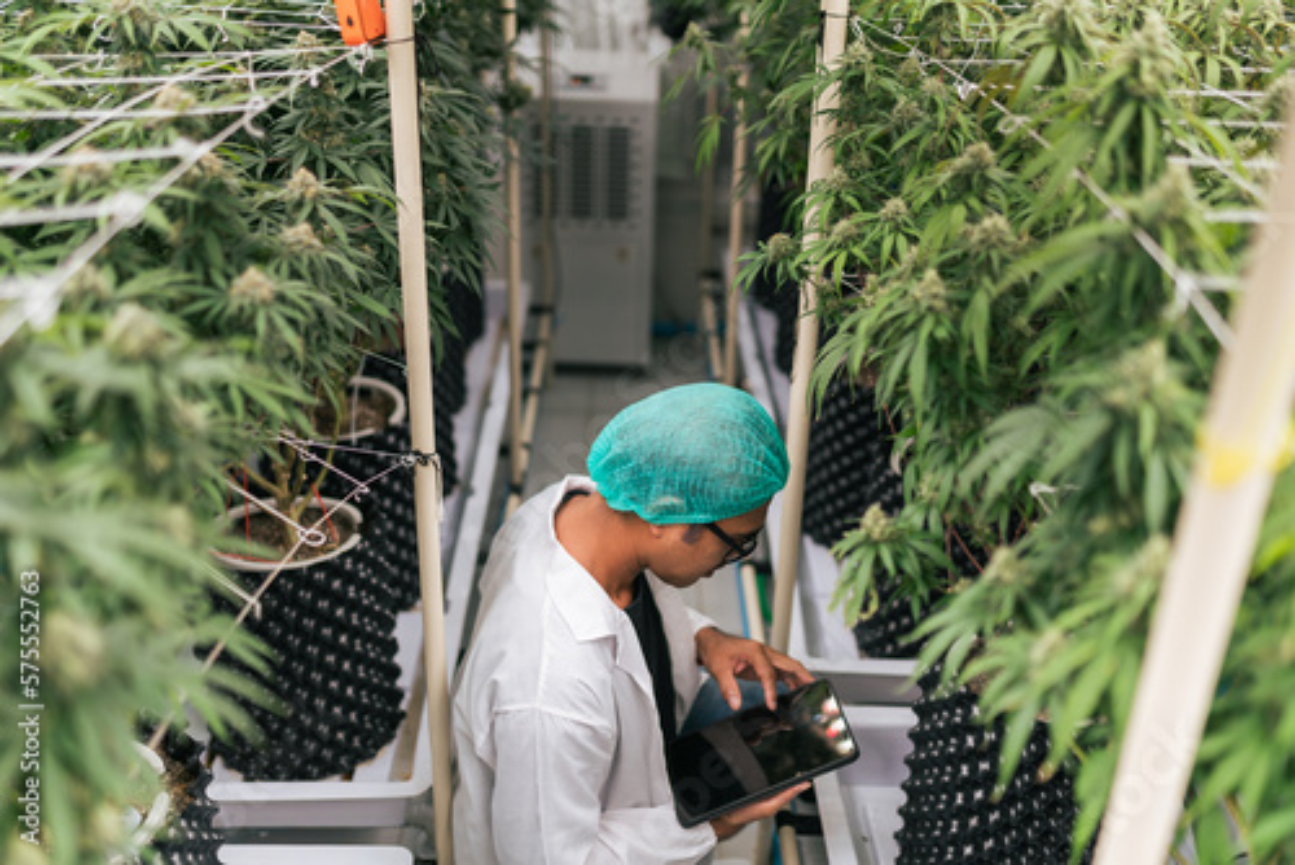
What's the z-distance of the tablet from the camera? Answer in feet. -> 7.7 feet
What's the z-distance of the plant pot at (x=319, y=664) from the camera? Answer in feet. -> 7.8 feet
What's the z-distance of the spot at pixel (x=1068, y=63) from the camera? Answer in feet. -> 6.1 feet
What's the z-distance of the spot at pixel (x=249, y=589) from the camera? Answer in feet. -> 7.6 feet
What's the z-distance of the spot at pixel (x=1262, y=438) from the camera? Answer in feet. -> 4.5 feet
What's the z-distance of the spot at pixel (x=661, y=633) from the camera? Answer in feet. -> 8.0 feet
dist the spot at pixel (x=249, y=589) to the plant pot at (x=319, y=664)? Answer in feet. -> 0.6 feet
